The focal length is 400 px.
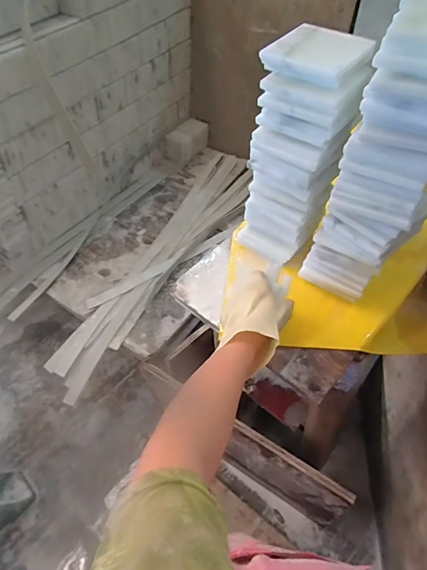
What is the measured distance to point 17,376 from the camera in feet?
4.779

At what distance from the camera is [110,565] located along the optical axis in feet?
0.672

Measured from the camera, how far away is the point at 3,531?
1158 millimetres

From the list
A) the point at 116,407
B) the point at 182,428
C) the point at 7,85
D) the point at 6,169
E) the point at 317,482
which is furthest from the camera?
the point at 116,407

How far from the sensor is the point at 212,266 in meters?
0.717

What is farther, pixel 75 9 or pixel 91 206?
pixel 91 206

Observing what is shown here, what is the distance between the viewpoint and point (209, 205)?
1.537 meters

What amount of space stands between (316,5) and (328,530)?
1.597m

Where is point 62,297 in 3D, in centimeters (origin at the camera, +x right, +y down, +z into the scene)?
(-51.7, 4.4, 138.8)

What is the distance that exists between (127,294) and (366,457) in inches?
34.68

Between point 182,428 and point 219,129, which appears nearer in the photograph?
point 182,428

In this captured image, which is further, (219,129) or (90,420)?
(219,129)

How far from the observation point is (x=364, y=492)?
120.8cm

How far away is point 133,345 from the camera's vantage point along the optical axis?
4.103 feet

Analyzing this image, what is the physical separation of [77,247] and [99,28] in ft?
2.382

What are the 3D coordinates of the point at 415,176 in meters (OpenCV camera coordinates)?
(0.227, -0.122, 0.455)

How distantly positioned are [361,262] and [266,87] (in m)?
0.272

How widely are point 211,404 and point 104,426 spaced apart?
107.7cm

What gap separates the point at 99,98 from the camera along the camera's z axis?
4.575ft

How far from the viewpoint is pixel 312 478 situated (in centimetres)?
85.2

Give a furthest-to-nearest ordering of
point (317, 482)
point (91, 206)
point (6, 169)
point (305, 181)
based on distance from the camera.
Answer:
1. point (91, 206)
2. point (6, 169)
3. point (317, 482)
4. point (305, 181)

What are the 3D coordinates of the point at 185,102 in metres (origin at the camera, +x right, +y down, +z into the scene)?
(-0.122, -0.792, 1.755)

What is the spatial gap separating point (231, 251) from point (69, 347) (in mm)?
734
